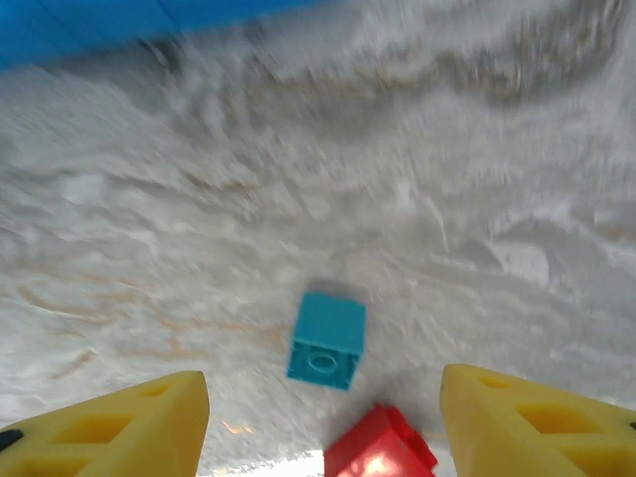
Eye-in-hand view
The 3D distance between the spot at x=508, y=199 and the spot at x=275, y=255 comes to 126 millimetres.
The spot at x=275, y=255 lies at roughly 202 millimetres from the camera.
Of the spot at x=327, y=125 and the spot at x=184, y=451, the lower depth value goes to the spot at x=184, y=451.
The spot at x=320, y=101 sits 210 millimetres from the camera.
